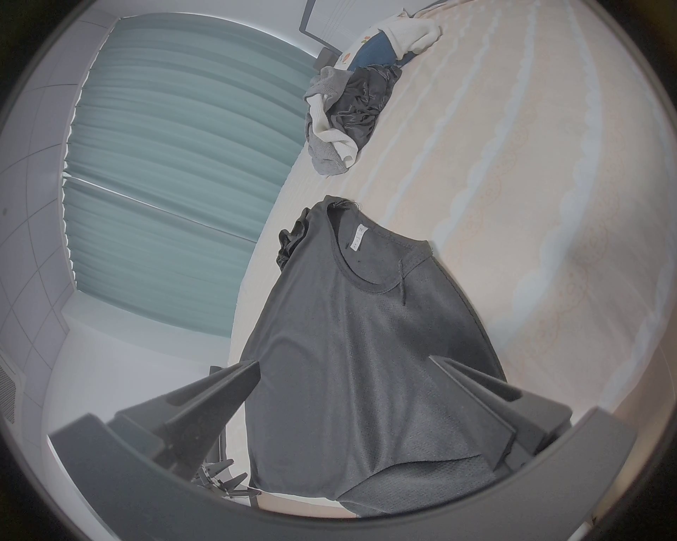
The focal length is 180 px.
Between the spot at pixel (x=374, y=199) and the spot at pixel (x=355, y=430), which is nearer the lens?
the spot at pixel (x=355, y=430)
In terms of distance from the camera, does the spot at pixel (x=245, y=243) exceed the spot at pixel (x=235, y=397)?
yes
What is the distance between the camera and the spot at pixel (x=483, y=189)? Spell it out.
one hundred seven millimetres
If you measured from the camera, would the spot at pixel (x=302, y=379) or the spot at pixel (x=180, y=349) be closer?
the spot at pixel (x=302, y=379)
What's the straight distance from the spot at pixel (x=355, y=430) over to the spot at pixel (x=483, y=189)? Spell it out.
two hundred twenty-five millimetres
The spot at pixel (x=245, y=243) from the spot at pixel (x=235, y=397), distance? Spell it out.
one thousand eight hundred twenty-seven millimetres
